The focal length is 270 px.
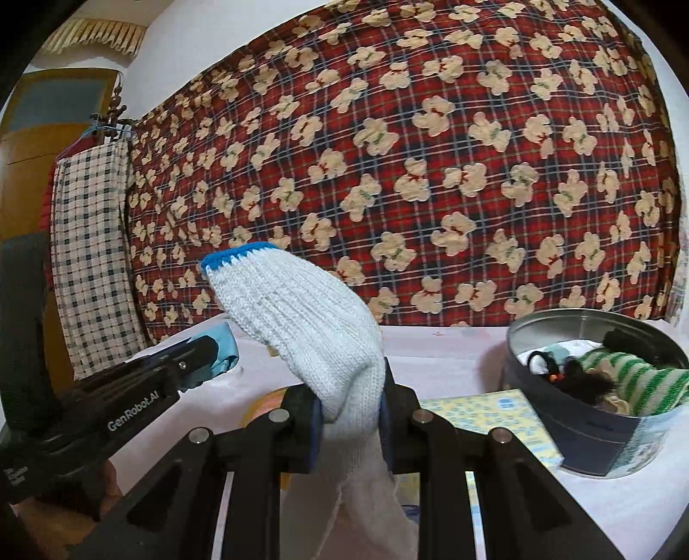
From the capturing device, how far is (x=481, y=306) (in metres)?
0.44

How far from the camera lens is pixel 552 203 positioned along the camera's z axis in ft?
1.07

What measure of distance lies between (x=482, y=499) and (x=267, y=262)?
0.11 metres

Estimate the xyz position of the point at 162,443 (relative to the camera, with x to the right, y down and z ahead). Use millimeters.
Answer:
(-214, 169, 215)

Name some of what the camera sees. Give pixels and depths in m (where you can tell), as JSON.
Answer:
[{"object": "round metal tin", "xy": [602, 426]}, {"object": "yellow tissue pack", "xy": [495, 418], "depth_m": 0.156}, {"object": "green-striped cloth", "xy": [629, 378]}, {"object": "white knitted glove", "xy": [301, 318], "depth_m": 0.095}, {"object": "checked cloth", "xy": [86, 258]}]

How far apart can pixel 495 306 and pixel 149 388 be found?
19.65 inches

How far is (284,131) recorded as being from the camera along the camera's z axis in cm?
45.8

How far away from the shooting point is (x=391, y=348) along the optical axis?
0.43m

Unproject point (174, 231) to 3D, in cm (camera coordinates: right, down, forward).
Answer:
(-58.8, -22.3, 74.1)

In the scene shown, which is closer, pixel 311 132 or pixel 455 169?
pixel 455 169

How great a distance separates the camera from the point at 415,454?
6.7cm

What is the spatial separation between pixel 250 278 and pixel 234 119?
0.65m

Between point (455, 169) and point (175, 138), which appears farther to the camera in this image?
point (175, 138)

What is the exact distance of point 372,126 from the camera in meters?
0.39

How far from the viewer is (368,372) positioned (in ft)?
0.30

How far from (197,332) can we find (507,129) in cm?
77.7

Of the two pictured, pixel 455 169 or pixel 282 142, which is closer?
pixel 455 169

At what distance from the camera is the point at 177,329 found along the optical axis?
32.19 inches
